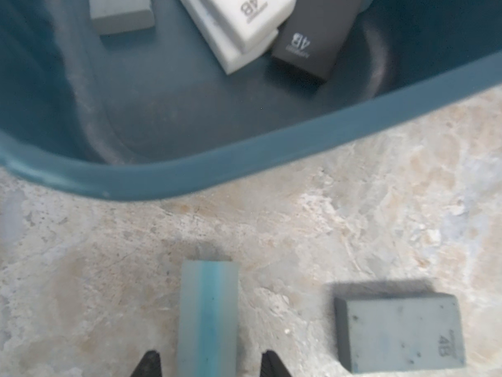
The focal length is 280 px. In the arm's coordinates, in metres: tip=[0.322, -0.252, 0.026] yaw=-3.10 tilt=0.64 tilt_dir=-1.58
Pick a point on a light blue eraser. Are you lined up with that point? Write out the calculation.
Light blue eraser: pixel (208, 292)
Spot straight below the gripper: (212, 361)
Gap right in the image ~ -0.001 m
Gap up in the image ~ 0.022 m
Image right, in the arm's axes = (cos(yaw), sin(yaw)) = (cos(-3.10), sin(-3.10)) = (-0.999, -0.042)
Image up, in the arm's axes = (-sin(yaw), cos(yaw)) = (0.042, -0.999)
Move = gap right * image right + gap up * image up = -0.001 * (-0.999, -0.042) + 0.022 * (0.042, -0.999) = (0.002, -0.022) m
New position = tip + move = (0.322, -0.252) + (0.002, -0.022) = (0.324, -0.274) m
Length of the move = sqrt(0.002**2 + (-0.022)**2) = 0.022 m
Lined up (within 0.02 m)? 0.022 >= 0.02, so no
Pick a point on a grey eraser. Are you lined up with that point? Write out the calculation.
Grey eraser: pixel (395, 333)
Spot straight below the gripper: (212, 361)
Gap right in the image ~ 0.068 m
Gap up in the image ~ 0.006 m
Image right, in the arm's axes = (cos(yaw), sin(yaw)) = (cos(-3.10), sin(-3.10)) = (-0.999, -0.042)
Image up, in the arm's axes = (-sin(yaw), cos(yaw)) = (0.042, -0.999)
Move = gap right * image right + gap up * image up = 0.068 * (-0.999, -0.042) + 0.006 * (0.042, -0.999) = (-0.068, -0.009) m
New position = tip + move = (0.322, -0.252) + (-0.068, -0.009) = (0.254, -0.261) m
Length of the move = sqrt((-0.068)**2 + (-0.009)**2) = 0.069 m
Lined up (within 0.02 m)? 0.069 >= 0.02, so no
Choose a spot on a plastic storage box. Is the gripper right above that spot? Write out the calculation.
Plastic storage box: pixel (120, 116)
Spot straight below the gripper: (212, 361)
Gap right in the image ~ -0.037 m
Gap up in the image ~ 0.086 m
Image right, in the arm's axes = (cos(yaw), sin(yaw)) = (cos(-3.10), sin(-3.10)) = (-0.999, -0.042)
Image up, in the arm's axes = (-sin(yaw), cos(yaw)) = (0.042, -0.999)
Move = gap right * image right + gap up * image up = -0.037 * (-0.999, -0.042) + 0.086 * (0.042, -0.999) = (0.041, -0.084) m
New position = tip + move = (0.322, -0.252) + (0.041, -0.084) = (0.363, -0.336) m
Length of the move = sqrt(0.041**2 + (-0.084)**2) = 0.093 m
Lined up (within 0.02 m)? 0.093 >= 0.02, so no
